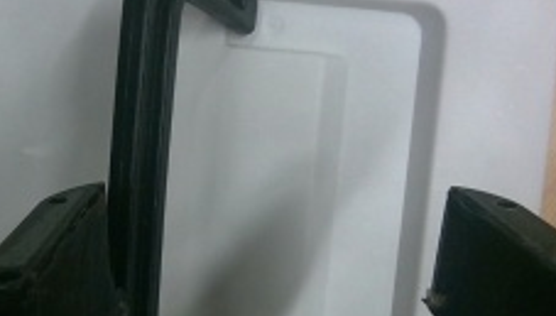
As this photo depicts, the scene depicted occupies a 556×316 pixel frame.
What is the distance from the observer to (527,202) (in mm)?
164

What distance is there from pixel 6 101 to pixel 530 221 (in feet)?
0.45

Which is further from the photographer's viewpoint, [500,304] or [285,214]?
[285,214]

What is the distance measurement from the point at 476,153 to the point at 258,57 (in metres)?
0.07

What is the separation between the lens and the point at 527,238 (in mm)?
82

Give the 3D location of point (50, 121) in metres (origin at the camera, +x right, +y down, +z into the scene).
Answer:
(-0.067, -0.011, 0.152)

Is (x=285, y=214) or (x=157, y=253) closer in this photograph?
(x=157, y=253)

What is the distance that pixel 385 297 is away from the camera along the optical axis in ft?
0.53

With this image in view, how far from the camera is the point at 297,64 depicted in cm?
15.9

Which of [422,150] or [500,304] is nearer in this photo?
[500,304]

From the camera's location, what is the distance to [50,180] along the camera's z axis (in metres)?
0.15

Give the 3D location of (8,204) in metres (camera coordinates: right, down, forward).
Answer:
(-0.080, 0.014, 0.151)

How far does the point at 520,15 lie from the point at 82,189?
13.4cm

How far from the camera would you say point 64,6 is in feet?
0.50

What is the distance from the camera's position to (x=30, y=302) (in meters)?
0.06

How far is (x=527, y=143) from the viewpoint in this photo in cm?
16.4

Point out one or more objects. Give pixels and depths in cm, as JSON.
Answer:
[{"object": "lid", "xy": [11, 37], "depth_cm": 15.0}]

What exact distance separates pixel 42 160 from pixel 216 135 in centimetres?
5.2
